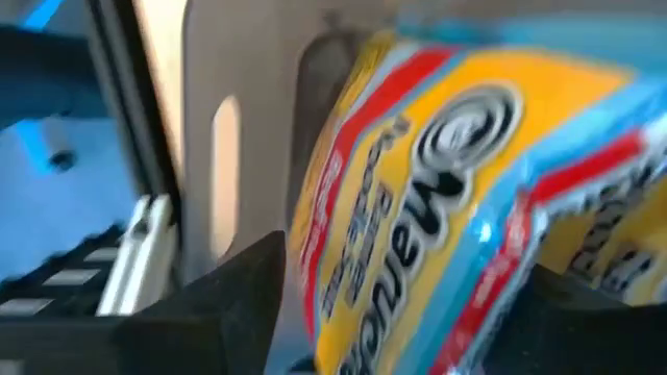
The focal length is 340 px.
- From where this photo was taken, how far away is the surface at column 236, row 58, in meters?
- about 0.151 meters
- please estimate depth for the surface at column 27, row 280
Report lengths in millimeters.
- about 310 millimeters
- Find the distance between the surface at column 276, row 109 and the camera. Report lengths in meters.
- about 0.156 meters
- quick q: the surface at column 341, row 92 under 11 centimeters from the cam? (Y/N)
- N
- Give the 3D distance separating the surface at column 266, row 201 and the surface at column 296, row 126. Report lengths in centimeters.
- about 4.3 centimeters
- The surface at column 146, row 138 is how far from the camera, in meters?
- about 0.171 meters
